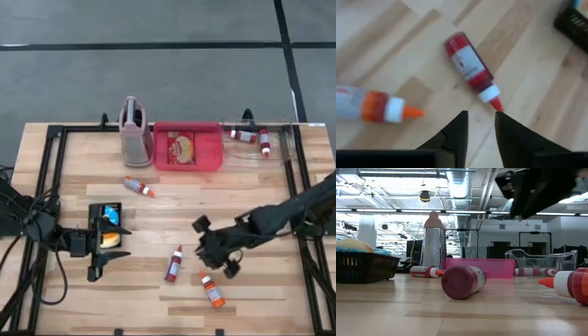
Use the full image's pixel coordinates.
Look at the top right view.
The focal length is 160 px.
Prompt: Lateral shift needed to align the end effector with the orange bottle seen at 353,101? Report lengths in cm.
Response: 12.6 cm left, roughly.

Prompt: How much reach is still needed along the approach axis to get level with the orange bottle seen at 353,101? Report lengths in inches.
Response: It's 2.1 in.

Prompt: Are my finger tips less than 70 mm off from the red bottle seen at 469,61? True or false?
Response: false

